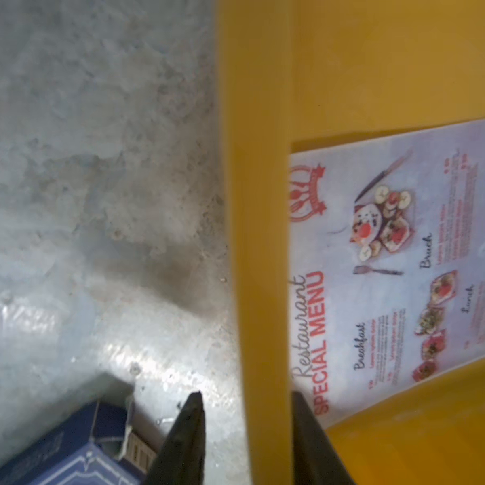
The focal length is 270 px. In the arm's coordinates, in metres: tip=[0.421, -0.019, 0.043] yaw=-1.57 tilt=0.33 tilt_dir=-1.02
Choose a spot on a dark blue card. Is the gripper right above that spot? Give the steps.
Dark blue card: pixel (72, 458)
Going straight down, the gripper lands at: (223, 340)
Gap right in the picture ≈ -0.063 m
Gap up in the picture ≈ -0.025 m
Picture right, in the arm's axes = (cos(yaw), sin(yaw)) = (cos(-1.57), sin(-1.57)) = (0.001, -1.000)
Picture up, in the arm's axes = (-sin(yaw), cos(yaw)) = (1.000, 0.001)
Move = gap right * picture right + gap up * picture up = -0.063 * (0.001, -1.000) + (-0.025) * (1.000, 0.001) = (-0.025, 0.063) m
New position = tip + move = (0.421, -0.019) + (-0.025, 0.063) = (0.396, 0.044) m
Length of the move = sqrt((-0.025)^2 + 0.063^2) = 0.068 m
Lined up (within 0.02 m)? 0.068 >= 0.02, so no
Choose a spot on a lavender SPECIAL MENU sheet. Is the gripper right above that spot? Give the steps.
Lavender SPECIAL MENU sheet: pixel (450, 251)
Going straight down, the gripper lands at: (223, 340)
Gap right in the picture ≈ 0.122 m
Gap up in the picture ≈ 0.031 m
Picture right, in the arm's axes = (cos(yaw), sin(yaw)) = (cos(-1.57), sin(-1.57)) = (0.001, -1.000)
Picture up, in the arm's axes = (-sin(yaw), cos(yaw)) = (1.000, 0.001)
Move = gap right * picture right + gap up * picture up = 0.122 * (0.001, -1.000) + 0.031 * (1.000, 0.001) = (0.031, -0.122) m
New position = tip + move = (0.421, -0.019) + (0.031, -0.122) = (0.452, -0.141) m
Length of the move = sqrt(0.031^2 + (-0.122)^2) = 0.126 m
Lined up (within 0.02 m)? 0.126 >= 0.02, so no
